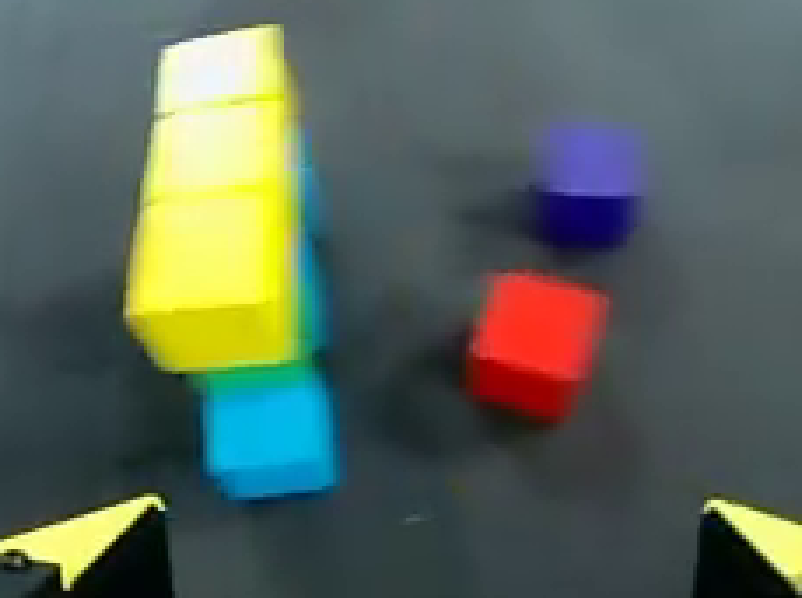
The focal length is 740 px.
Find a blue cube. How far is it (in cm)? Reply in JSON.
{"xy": [267, 428], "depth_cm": 19.6}
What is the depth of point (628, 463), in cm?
21.6
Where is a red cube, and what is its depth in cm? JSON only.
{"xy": [541, 323], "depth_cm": 21.2}
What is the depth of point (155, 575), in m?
0.100
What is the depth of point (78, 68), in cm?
33.8
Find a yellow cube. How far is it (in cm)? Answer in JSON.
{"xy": [211, 305], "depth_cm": 15.3}
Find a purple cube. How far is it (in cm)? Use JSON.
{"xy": [586, 166], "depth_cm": 24.5}
